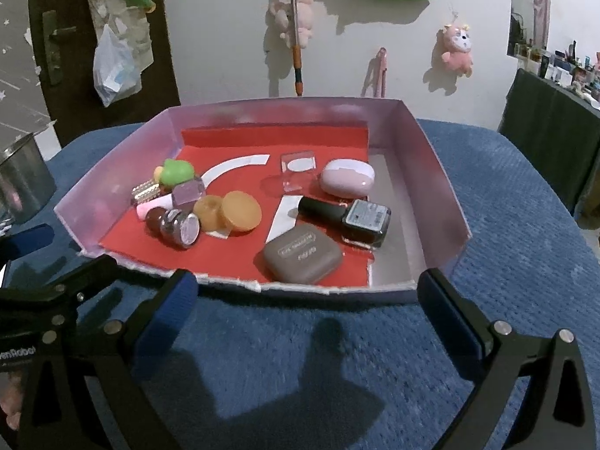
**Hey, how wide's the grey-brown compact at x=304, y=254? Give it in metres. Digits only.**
0.047

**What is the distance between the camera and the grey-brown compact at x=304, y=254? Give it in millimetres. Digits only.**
181

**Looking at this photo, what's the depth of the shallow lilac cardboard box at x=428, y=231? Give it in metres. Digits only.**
0.192

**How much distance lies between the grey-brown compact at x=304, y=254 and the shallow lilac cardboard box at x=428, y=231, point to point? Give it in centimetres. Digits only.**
9.7

